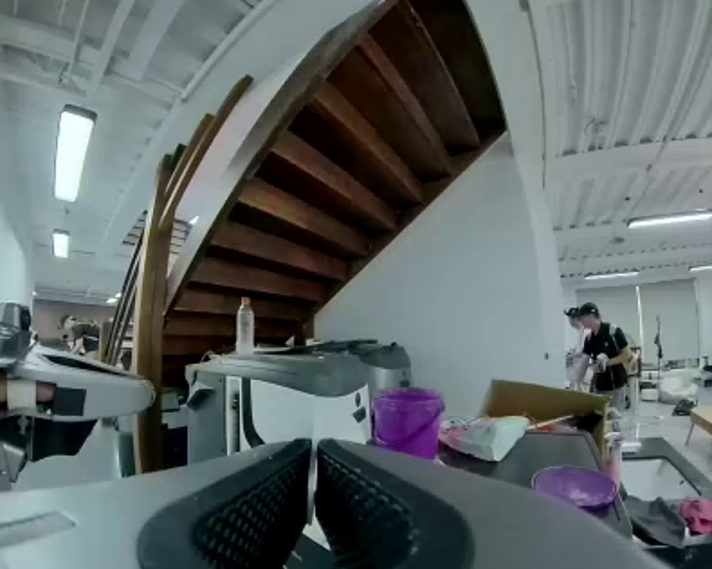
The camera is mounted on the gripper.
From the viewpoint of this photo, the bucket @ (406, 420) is 52 cm away.
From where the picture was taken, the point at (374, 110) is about 123 cm away.
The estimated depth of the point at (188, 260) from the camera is 124 cm.
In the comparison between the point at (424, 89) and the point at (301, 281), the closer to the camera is the point at (424, 89).
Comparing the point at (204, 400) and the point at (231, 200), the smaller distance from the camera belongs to the point at (204, 400).
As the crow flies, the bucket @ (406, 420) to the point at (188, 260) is 127 cm.
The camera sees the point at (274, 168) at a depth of 119 cm.
